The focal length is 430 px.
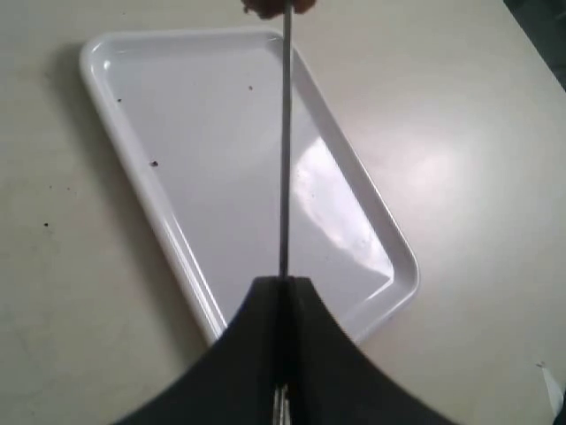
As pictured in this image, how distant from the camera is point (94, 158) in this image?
0.262 m

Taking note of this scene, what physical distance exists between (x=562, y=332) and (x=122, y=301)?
17.50 inches

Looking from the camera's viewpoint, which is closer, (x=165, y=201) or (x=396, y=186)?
(x=165, y=201)

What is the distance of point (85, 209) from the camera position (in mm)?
247

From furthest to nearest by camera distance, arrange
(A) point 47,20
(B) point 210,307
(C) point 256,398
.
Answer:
(A) point 47,20 → (B) point 210,307 → (C) point 256,398

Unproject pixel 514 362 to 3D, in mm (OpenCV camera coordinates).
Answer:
(209, 152, 394)

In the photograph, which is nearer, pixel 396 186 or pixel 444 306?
pixel 444 306

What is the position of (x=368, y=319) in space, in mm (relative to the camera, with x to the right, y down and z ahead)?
(64, 93, 321)

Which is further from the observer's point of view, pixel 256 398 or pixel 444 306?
pixel 444 306

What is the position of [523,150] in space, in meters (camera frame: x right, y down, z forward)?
(0.319, -0.055, 0.580)

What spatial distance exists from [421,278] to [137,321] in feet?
0.788

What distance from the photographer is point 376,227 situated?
36.6 centimetres

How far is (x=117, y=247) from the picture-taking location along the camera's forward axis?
0.812 ft

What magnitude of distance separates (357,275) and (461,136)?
0.865ft

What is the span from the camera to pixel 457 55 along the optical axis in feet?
1.952

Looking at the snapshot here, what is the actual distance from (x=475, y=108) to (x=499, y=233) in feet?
0.573

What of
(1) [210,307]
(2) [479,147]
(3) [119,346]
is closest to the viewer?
(3) [119,346]

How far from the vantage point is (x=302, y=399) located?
0.072 meters

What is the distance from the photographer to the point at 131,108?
28.8 cm

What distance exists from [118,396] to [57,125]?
0.155m

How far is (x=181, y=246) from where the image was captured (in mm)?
264

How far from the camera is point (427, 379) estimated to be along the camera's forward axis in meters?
0.332

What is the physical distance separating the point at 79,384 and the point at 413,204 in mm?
309
